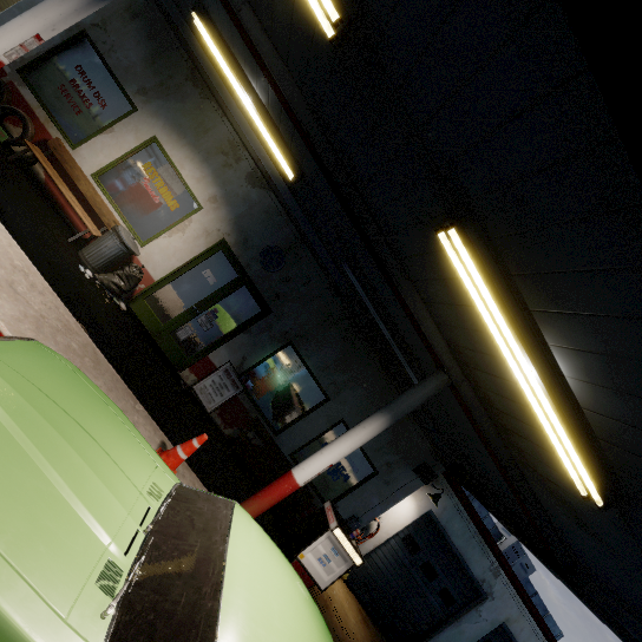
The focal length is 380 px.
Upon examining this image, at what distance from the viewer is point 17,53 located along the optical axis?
14.3 ft

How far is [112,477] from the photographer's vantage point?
2.56 m

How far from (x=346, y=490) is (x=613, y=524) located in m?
6.27

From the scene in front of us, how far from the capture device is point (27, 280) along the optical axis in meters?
4.72

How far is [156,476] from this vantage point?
311 centimetres

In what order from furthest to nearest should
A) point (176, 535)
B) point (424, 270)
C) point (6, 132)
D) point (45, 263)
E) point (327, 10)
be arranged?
1. point (6, 132)
2. point (45, 263)
3. point (424, 270)
4. point (327, 10)
5. point (176, 535)

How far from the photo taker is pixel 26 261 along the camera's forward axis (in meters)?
4.97

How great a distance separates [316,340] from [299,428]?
2.18 meters

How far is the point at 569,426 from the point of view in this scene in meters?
3.33

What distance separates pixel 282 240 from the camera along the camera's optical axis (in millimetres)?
8548

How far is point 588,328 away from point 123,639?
3.30 m

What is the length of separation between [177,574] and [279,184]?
7490mm

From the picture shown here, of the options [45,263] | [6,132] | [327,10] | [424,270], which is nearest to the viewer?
[327,10]

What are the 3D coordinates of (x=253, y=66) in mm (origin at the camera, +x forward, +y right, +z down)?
(5648, -999, -3706)

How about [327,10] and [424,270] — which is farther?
[424,270]

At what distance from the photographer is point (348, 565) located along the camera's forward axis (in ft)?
16.5

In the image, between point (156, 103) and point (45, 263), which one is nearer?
point (45, 263)

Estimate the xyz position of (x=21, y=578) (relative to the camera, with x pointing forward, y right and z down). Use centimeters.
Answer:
(162, -135, 117)

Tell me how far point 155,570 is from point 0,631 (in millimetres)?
858

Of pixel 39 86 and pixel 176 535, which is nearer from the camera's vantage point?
pixel 176 535

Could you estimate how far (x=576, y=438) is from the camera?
3.34 meters

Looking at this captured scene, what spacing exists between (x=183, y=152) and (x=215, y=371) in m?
4.76

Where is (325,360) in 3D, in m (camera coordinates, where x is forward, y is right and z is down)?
(8.92, 0.09, 0.95)
